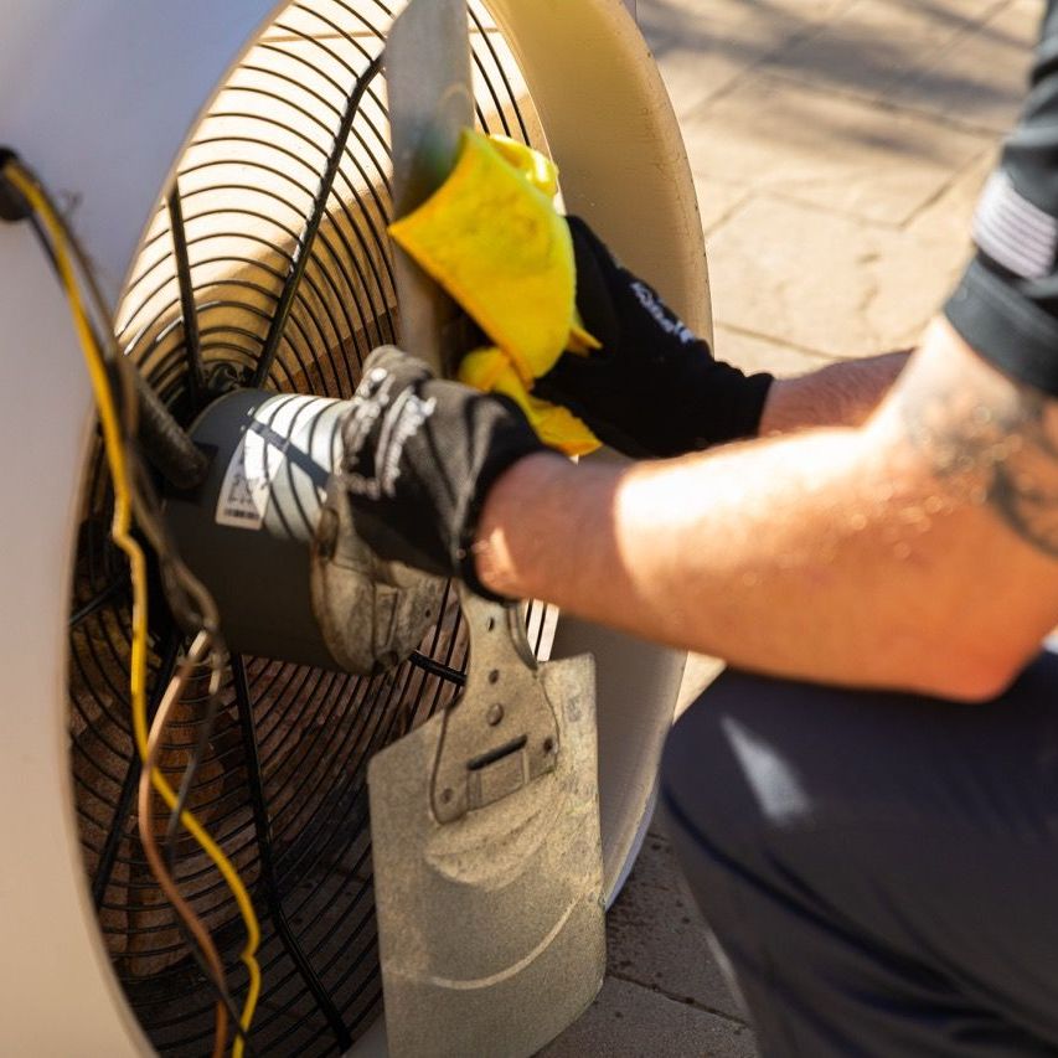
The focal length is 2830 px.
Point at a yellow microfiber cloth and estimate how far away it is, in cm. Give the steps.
Pixel: (506, 273)
Endpoints: (466, 129), (568, 454)
Size in the image = √((568 - 466)² + (454 - 129)²) = 341 px
Real size ≈ 18.7 cm
Distance = focal length · real size / size in the image = 2830 · 18.7 / 341 = 155.2 cm
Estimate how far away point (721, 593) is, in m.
1.366
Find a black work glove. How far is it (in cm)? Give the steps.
Pixel: (426, 463)
Endpoints: (413, 356), (438, 574)
Size in the image = √((438 - 413)² + (574 - 356)²) = 219 px
Real size ≈ 11.2 cm
Distance = focal length · real size / size in the image = 2830 · 11.2 / 219 = 144.7 cm
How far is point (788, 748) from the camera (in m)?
1.420
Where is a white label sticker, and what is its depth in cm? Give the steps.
Pixel: (248, 483)
Endpoints: (235, 527), (263, 438)
Size in the image = √((263 - 235)² + (527 - 438)²) = 93 px
Real size ≈ 5.1 cm
Distance = focal length · real size / size in the image = 2830 · 5.1 / 93 = 155.2 cm
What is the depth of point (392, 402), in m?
1.456
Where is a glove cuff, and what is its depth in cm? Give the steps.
Pixel: (488, 475)
Endpoints: (468, 587), (510, 398)
Size in the image = √((510 - 468)² + (587 - 398)²) = 194 px
Real size ≈ 9.8 cm
Distance = focal length · real size / size in the image = 2830 · 9.8 / 194 = 143.0 cm
